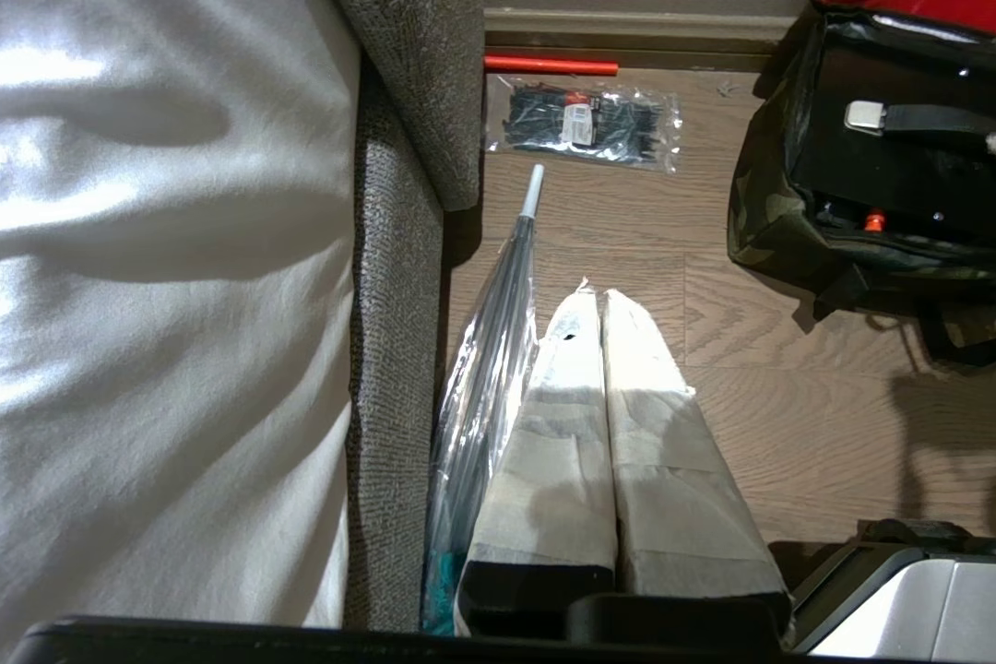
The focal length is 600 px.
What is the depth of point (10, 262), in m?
0.140
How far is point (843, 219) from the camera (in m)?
0.546
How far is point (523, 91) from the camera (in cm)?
72.2
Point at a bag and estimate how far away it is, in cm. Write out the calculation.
Location: (886, 215)
Opposite edges: (903, 310), (988, 34)
Size in the image = sqrt((988 - 903)**2 + (310 - 34)**2) = 289 px
Actual size ~ 27.4 cm
Depth = focal length * actual size / size in the image = 600 * 27.4 / 289 = 56.9 cm
